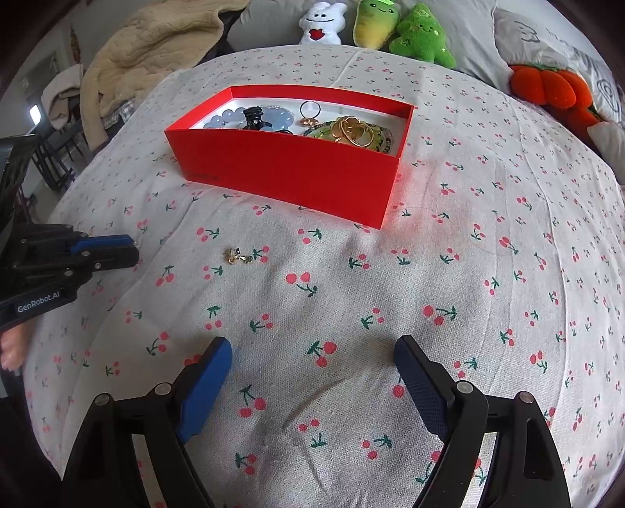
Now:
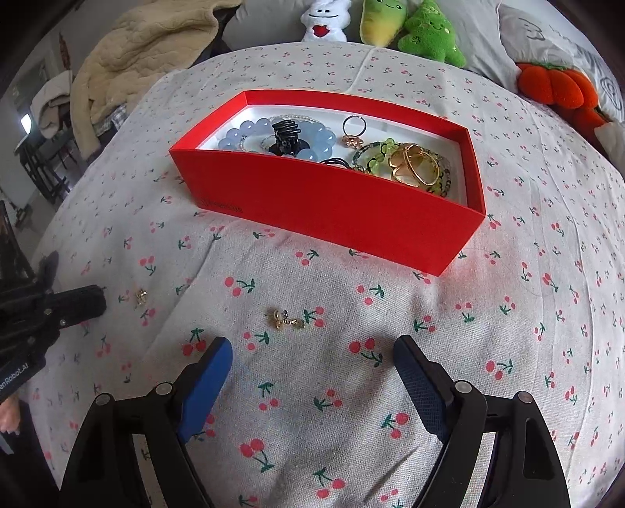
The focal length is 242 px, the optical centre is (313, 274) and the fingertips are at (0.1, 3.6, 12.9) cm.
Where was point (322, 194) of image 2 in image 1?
[271, 157]
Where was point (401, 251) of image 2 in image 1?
[343, 206]
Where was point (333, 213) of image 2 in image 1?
[281, 172]
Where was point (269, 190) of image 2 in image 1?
[235, 158]
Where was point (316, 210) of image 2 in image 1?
[269, 172]
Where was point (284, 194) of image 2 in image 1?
[245, 160]
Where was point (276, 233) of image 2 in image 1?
[242, 195]
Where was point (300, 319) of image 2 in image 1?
[249, 256]
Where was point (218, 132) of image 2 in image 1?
[205, 119]
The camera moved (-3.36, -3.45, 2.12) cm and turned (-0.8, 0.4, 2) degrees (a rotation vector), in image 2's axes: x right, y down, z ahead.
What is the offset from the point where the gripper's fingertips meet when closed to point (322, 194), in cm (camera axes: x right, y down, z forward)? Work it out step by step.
Match in image 1: (271, 157)
Lens distortion: too large to triangulate
Depth ≈ 11.0 cm
Right of the camera ≈ 0.4 cm
Down from the camera ≈ -3.8 cm
Offset = (right, down, depth) - fingertips = (0.4, -3.8, 11.0) - (0.1, 3.6, 12.9) = (0.3, -7.4, -1.9) cm
Between the fingers? no
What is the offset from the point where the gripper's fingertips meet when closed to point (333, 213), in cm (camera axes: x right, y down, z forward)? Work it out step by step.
Match in image 1: (281, 172)
Lens distortion: small
Without the rotation = (281, 172) rotated by (0.8, -0.4, -2) degrees = (275, 169)
Disparity in x = 275 - 333 = -58 px
Pixels from centre = 275 - 313 = -38 px
Depth = (focal length * move right - pixels from centre * move ahead) / disparity = (242 * (-3.36) - (-38) * 2.12) / (-58) = (-813.12 - (-80.56)) / (-58) = -732.56 / (-58) = 12.6 cm
Right of the camera = (x - centre x) * depth / focal length = (333 - 313) * 12.6 / 242 = 1.0 cm
Down from the camera = (y - centre y) * depth / focal length = (213 - 274) * 12.6 / 242 = -3.2 cm
Offset = (right, down, depth) - fingertips = (1.0, -3.2, 12.6) - (0.1, 3.6, 12.9) = (0.9, -6.8, -0.3) cm
Between the fingers? no
